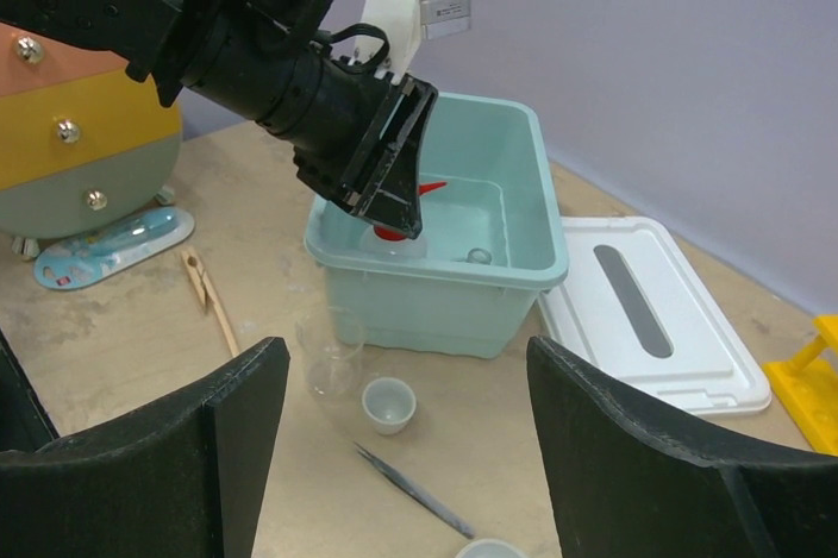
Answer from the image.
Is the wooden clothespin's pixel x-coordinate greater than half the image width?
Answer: No.
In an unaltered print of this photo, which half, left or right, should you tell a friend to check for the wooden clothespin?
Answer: Left.
